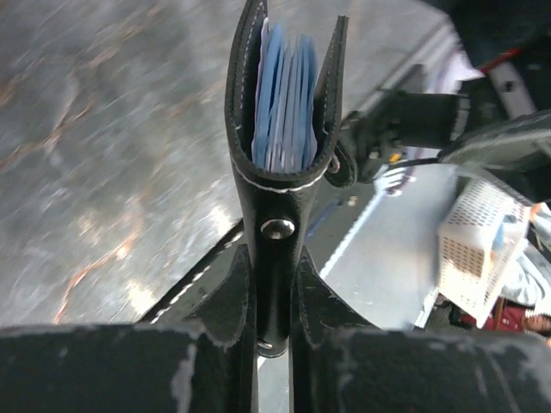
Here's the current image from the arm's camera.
Tell me the distance from the viewpoint to the spot at 461,209. Roughly is fine. -> 0.74m
camera to the spot at 223,25 distance pls
Roughly is fine. -> 0.23m
Of the spot at 103,351 and the spot at 389,48, which has the smaller depth? -> the spot at 103,351
